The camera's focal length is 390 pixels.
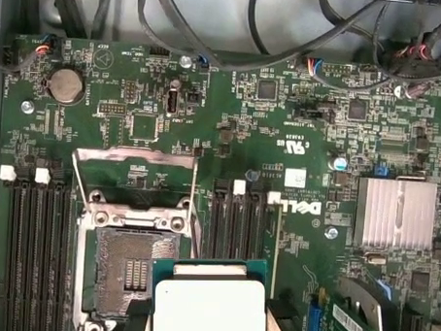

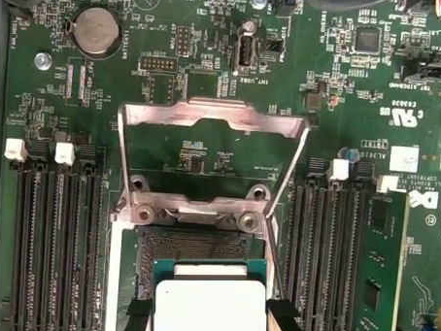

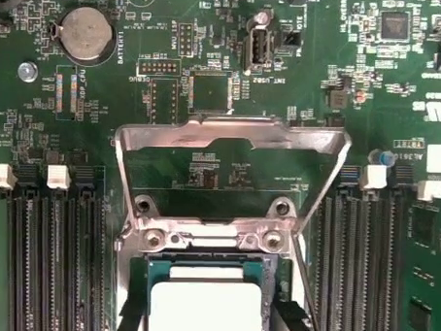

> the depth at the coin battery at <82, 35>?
~0.144m.
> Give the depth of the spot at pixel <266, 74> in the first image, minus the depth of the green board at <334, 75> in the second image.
0.062m.
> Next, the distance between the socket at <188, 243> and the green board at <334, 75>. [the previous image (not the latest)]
~0.103m.
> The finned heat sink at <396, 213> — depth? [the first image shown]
~0.247m.
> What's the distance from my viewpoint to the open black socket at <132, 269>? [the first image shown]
~0.236m.
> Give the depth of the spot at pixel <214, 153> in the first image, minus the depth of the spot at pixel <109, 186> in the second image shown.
0.070m.
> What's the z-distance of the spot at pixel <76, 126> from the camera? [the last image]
~0.151m.
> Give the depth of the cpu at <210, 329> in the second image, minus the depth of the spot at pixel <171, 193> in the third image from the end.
-0.099m.
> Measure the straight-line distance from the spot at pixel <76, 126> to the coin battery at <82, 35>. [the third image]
~0.036m.
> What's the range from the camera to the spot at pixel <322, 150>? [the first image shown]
~0.251m.
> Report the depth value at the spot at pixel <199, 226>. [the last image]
~0.147m.
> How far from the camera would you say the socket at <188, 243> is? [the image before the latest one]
~0.172m.
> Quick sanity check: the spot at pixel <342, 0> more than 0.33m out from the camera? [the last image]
No.
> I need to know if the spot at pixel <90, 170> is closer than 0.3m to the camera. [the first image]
Yes.
